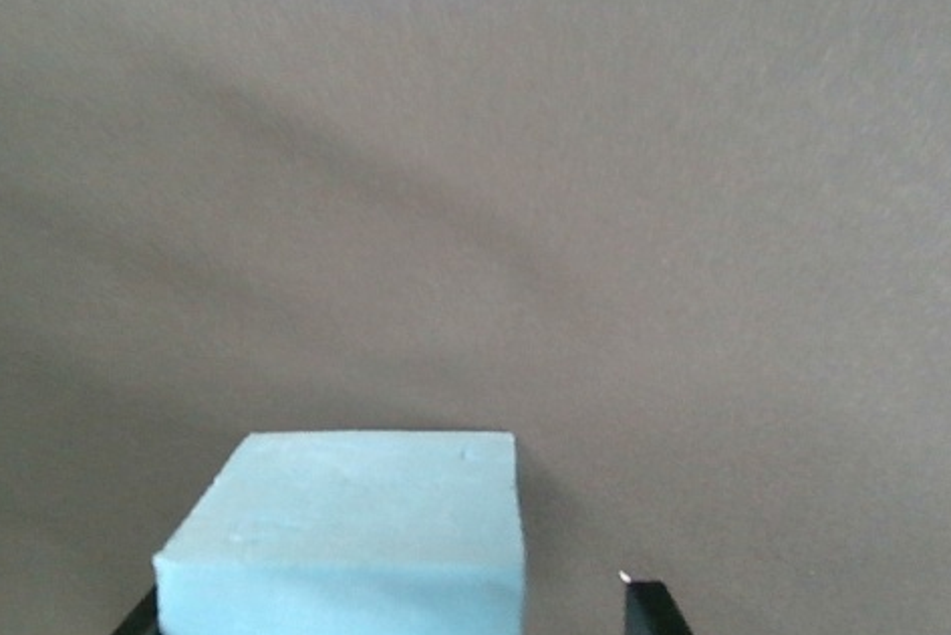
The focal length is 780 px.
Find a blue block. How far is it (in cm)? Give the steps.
Pixel: (341, 577)
Endpoints: (162, 624), (520, 624)
Span in the image = 520 − 162 = 358 px
Physical span ≈ 6.0 cm
Depth = focal length × physical span / span in the image = 780 × 6.0 / 358 = 13.1 cm
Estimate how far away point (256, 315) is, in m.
0.171
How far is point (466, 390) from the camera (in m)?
0.175
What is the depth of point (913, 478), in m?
0.179
